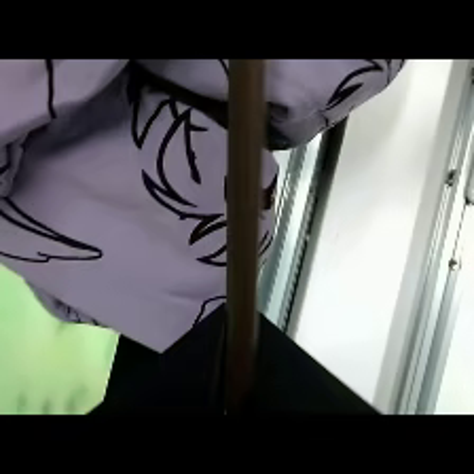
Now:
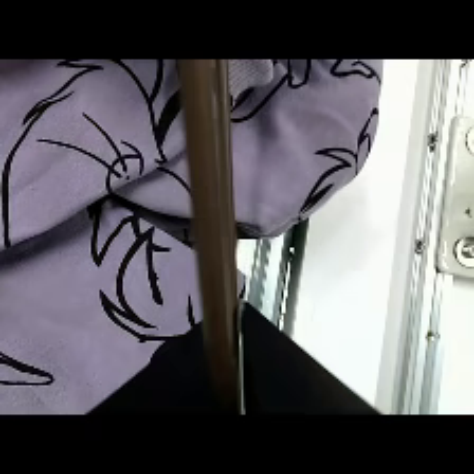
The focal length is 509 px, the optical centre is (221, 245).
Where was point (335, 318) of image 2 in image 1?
[360, 236]
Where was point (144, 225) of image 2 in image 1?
[182, 107]
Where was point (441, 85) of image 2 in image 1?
out of view
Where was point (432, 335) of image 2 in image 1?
[455, 263]
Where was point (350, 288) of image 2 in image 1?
[378, 209]
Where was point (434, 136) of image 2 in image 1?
out of view
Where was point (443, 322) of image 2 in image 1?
[468, 252]
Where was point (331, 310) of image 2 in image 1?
[357, 228]
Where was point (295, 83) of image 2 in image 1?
out of view
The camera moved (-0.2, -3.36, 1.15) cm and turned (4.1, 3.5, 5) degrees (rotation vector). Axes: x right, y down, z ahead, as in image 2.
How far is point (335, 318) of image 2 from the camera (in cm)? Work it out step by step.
Same point in image 1: (360, 236)
Lens distortion: small
Without the rotation = (360, 236) rotated by (-4.1, -3.5, -5) degrees = (327, 262)
Parallax in y = 262 - 318 = -56 px
Pixels from centre = 262 - 245 = 17 px
Depth = (focal length × move down - pixels from centre × move ahead) / parallax = (509 × (-3.36) - 17 × 1.15) / (-56) = (-1710.24 - 19.55) / (-56) = -1729.79 / (-56) = 30.9 cm
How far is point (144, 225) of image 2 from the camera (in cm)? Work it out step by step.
Same point in image 1: (182, 107)
Lens distortion: small
Without the rotation = (182, 107) rotated by (-4.1, -3.5, -5) degrees = (141, 150)
Parallax in y = 150 - 225 = -75 px
Pixels from centre = 150 - 245 = -95 px
Depth = (focal length × move down - pixels from centre × move ahead) / parallax = (509 × (-3.36) - (-95) × 1.15) / (-75) = (-1710.24 - (-109.25)) / (-75) = -1600.99 / (-75) = 21.3 cm
